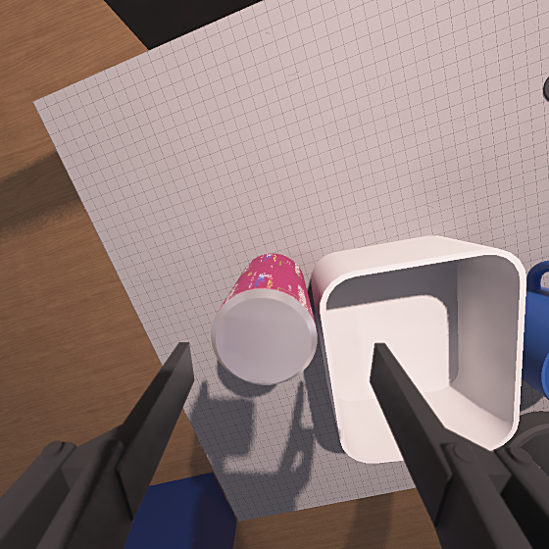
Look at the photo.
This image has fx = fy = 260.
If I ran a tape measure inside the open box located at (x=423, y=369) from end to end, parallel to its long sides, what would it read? Approx. 0.172 metres.
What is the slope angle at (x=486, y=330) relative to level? Approx. 90 degrees.
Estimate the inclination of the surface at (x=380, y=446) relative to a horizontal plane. Approx. 90 degrees.
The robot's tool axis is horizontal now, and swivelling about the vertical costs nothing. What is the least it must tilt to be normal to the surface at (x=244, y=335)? Approx. 90 degrees.
